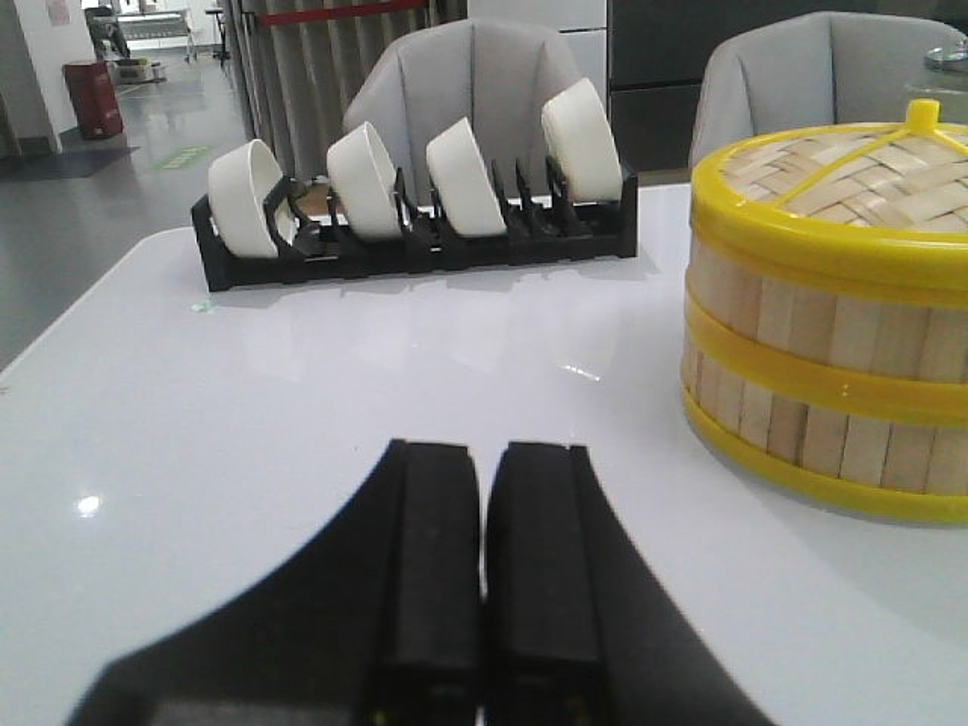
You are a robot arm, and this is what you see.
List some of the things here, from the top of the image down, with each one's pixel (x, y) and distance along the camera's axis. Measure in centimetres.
gray chair: [832, 67]; 107.2 cm
gray chair: [499, 76]; 149.4 cm
white cup: [577, 129]; 67.0 cm
white cup: [457, 170]; 66.2 cm
white cup: [360, 170]; 67.0 cm
white cup: [239, 182]; 66.5 cm
black cup rack: [555, 232]; 72.5 cm
yellow bamboo steamer basket: [826, 350]; 34.0 cm

